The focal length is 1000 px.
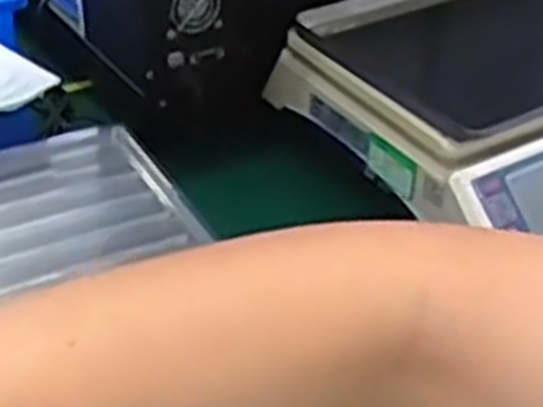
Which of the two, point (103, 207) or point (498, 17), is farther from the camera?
point (498, 17)

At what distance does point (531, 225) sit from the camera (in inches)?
25.65

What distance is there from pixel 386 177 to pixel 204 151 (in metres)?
0.17

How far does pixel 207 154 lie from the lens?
0.80m

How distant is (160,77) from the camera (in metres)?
0.78

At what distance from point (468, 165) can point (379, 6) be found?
0.618 ft

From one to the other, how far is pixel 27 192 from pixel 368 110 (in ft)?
0.82

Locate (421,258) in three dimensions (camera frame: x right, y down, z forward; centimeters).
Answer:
(4.8, 1.7, 31.4)

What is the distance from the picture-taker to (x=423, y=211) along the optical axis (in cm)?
67.4

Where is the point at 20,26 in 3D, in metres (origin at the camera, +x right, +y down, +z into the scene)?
(-0.224, -0.160, 0.934)

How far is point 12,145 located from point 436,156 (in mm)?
308

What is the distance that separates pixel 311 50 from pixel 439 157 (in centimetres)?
14.9

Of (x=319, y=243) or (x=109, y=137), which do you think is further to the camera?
(x=109, y=137)

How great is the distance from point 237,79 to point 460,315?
0.53 meters

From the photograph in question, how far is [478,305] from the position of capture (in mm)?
303

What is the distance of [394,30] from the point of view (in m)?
0.79

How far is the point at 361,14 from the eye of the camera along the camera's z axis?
0.77 meters

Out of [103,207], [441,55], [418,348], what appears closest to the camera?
[418,348]

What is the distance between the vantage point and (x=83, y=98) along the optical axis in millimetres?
876

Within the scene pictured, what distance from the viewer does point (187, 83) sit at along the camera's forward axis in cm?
77.9

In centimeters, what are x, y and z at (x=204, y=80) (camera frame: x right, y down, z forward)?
(-5.0, -9.5, 78.4)

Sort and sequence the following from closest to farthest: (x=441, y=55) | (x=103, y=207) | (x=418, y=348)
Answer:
(x=418, y=348) < (x=103, y=207) < (x=441, y=55)
